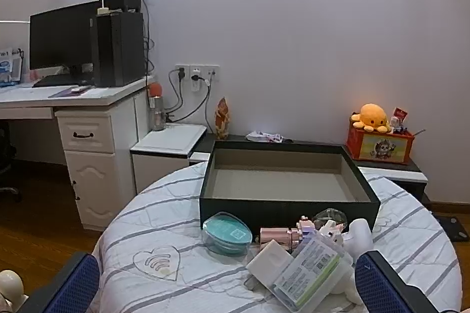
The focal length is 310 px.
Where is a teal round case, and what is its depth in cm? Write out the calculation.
Location: (226, 232)
Opposite edges: (217, 253), (235, 216)
Apparent size = √((235 − 217)² + (253 − 216)²) = 41 px
Real size ≈ 5.9 cm
Distance from the camera = focal length × real size / apparent size = 310 × 5.9 / 41 = 44.6 cm
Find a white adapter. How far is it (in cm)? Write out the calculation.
Location: (268, 261)
Opposite edges: (256, 279), (283, 248)
Apparent size = √((283 − 256)² + (279 − 248)²) = 41 px
Real size ≈ 5.0 cm
Distance from the camera = focal length × real size / apparent size = 310 × 5.0 / 41 = 37.8 cm
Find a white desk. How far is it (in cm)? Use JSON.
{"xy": [57, 104], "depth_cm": 125.8}
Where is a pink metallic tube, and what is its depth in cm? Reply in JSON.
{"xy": [276, 235], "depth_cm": 39.5}
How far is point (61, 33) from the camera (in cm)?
150.9
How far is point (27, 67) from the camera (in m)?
1.802
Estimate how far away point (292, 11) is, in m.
1.439
